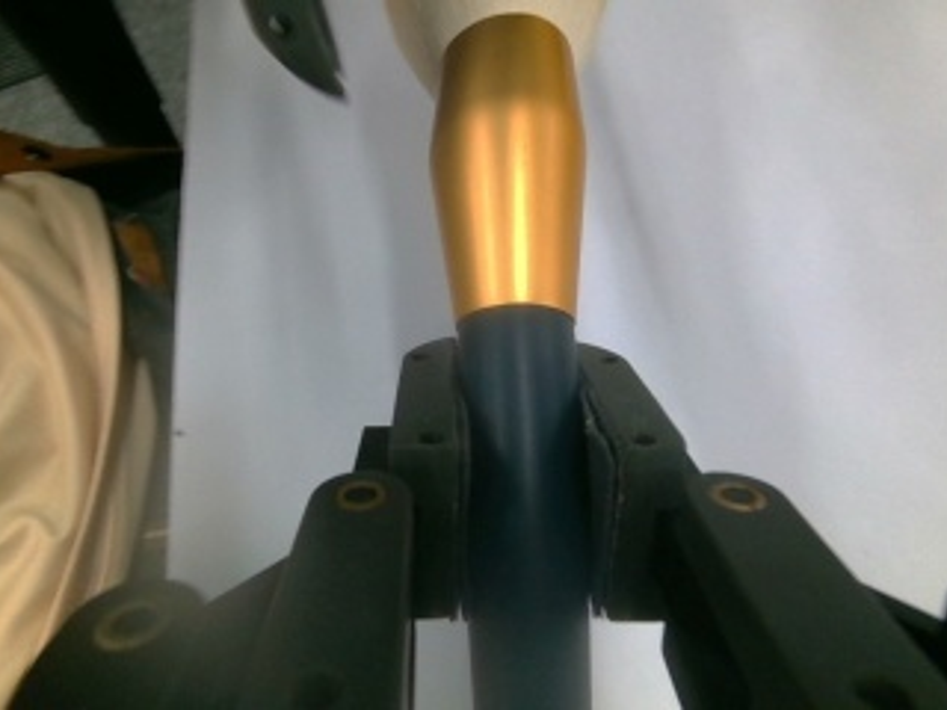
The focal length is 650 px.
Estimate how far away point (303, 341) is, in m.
0.19
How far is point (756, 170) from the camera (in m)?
0.19
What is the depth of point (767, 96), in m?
0.19
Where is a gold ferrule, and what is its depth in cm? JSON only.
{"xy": [510, 178], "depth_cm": 7.7}
